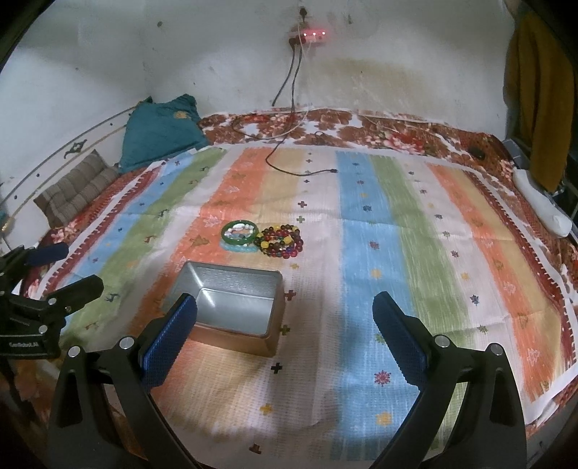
distance from the surface at (308,96) to the surface at (243,338) is roughly 105.7 centimeters
The surface at (353,234) appears at a camera distance of 40.0 centimeters.
The surface at (358,204) lies at a distance from the surface at (353,234) of about 11.2 centimeters.
Along the camera's viewing axis, the surface at (441,161) is 67.9 centimeters out.
The distance from the camera to the surface at (243,338) is 21.9 centimeters.
